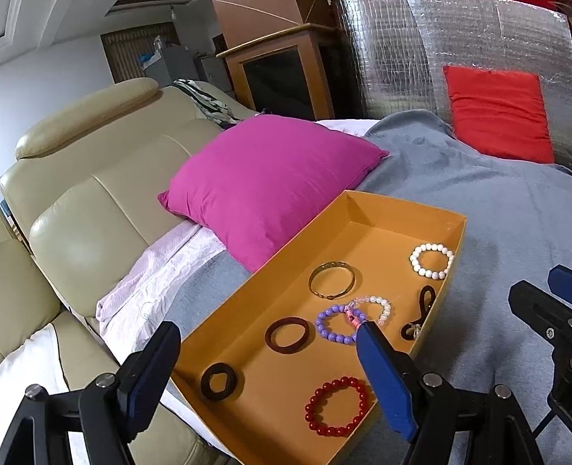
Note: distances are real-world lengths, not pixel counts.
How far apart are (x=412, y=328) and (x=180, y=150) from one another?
68.2 cm

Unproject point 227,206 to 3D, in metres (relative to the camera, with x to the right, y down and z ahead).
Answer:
(-0.095, -0.043, 0.433)

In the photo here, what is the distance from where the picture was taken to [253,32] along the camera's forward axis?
2.865 feet

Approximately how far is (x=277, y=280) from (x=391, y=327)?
157 mm

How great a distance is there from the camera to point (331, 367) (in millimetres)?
254

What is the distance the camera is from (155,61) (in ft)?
10.91

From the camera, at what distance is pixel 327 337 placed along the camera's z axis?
28.0 cm

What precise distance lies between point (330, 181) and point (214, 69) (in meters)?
4.63

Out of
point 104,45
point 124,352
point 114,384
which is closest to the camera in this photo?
point 114,384

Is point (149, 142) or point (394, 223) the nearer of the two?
point (394, 223)

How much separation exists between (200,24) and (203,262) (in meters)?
5.29

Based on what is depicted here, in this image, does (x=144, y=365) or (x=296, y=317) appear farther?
(x=296, y=317)

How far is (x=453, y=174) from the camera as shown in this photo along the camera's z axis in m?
0.53

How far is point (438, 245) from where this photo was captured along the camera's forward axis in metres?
0.34

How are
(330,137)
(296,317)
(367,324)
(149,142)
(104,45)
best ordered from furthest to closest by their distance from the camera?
(104,45)
(149,142)
(330,137)
(296,317)
(367,324)

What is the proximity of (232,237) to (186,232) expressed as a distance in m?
0.24

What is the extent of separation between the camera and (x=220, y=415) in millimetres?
233

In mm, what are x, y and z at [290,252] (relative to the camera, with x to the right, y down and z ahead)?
(6, 26, 357)

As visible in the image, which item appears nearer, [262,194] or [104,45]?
[262,194]

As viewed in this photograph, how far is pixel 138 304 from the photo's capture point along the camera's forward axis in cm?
43.8

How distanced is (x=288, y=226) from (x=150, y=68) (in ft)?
15.11

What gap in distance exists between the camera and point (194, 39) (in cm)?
375.6

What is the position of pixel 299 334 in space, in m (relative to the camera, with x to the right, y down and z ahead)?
(0.017, 0.117, 0.298)
